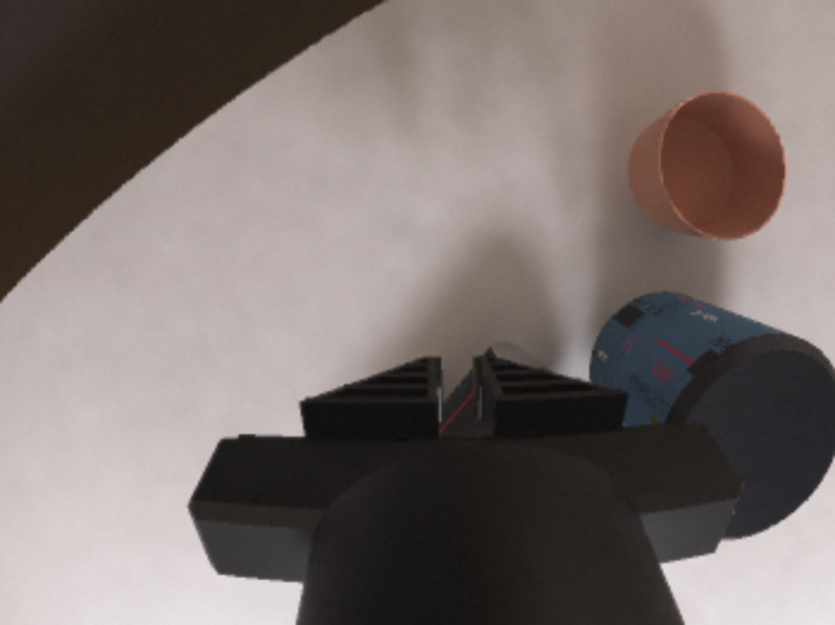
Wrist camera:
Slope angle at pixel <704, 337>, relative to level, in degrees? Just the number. 90
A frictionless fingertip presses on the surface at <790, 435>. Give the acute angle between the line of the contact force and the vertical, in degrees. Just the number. 0
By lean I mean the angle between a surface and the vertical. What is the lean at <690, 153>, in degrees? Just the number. 90
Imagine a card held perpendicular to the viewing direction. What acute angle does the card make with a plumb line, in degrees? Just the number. 79
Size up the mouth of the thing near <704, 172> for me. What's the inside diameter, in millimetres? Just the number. 60
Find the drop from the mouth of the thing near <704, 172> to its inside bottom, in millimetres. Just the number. 46
